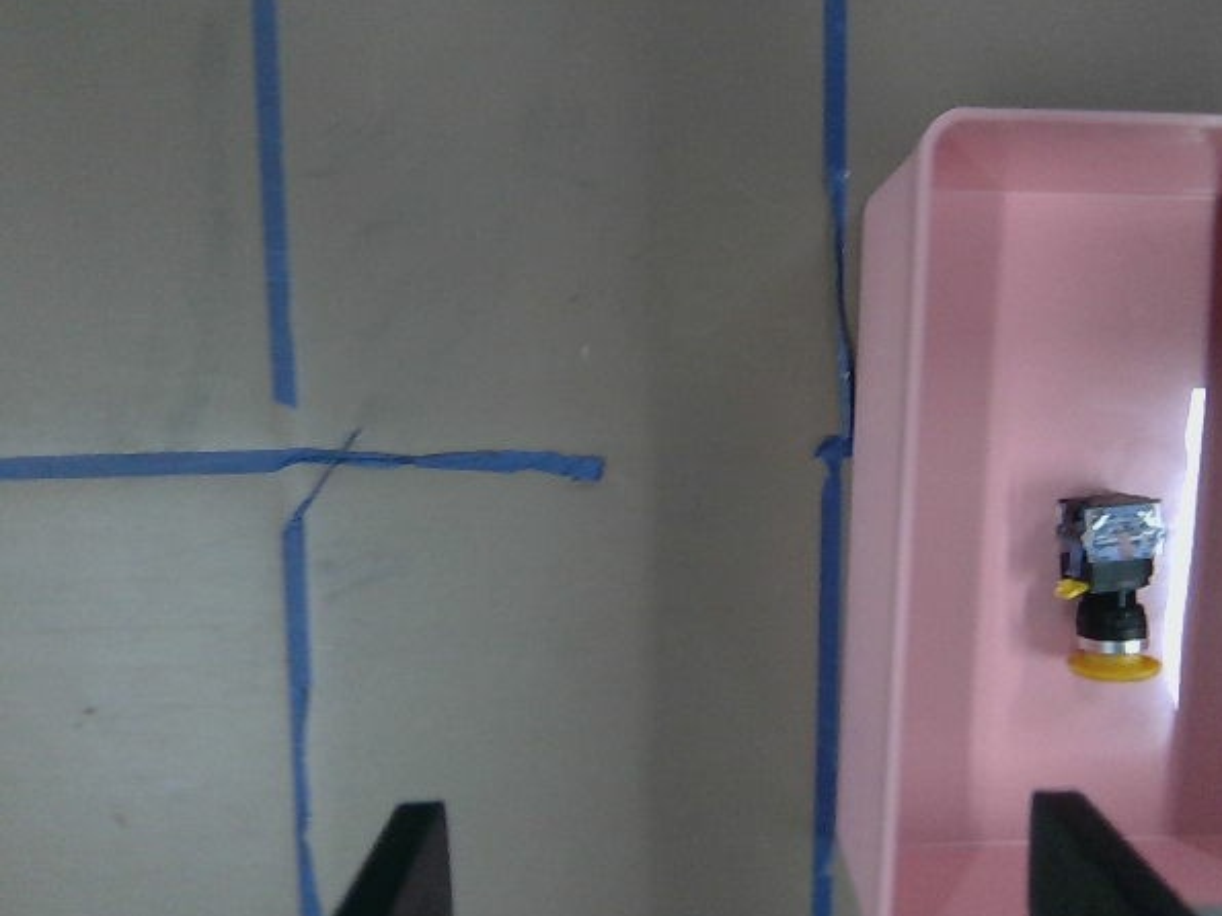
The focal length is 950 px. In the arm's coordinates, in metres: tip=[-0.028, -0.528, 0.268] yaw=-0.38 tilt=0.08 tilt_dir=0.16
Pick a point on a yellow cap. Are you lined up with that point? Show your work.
Yellow cap: at (1093, 666)
Where the gripper would land: (652, 567)
Offset right in the picture ~ 0.188 m
Offset up in the picture ~ -0.045 m
Picture right, in the arm's axes = (cos(yaw), sin(yaw)) = (cos(-0.38), sin(-0.38)) = (0.929, -0.371)
Picture up, in the arm's axes = (-sin(yaw), cos(yaw)) = (0.371, 0.929)
Move = offset right * picture right + offset up * picture up = 0.188 * (0.929, -0.371) + (-0.045) * (0.371, 0.929) = (0.158, -0.112) m
Goal = tip + move = (-0.028, -0.528) + (0.158, -0.112) = (0.130, -0.640) m
Length of the move = sqrt(0.158**2 + (-0.112)**2) = 0.194 m
Lined up (within 0.02 m)? 0.194 >= 0.02, so no
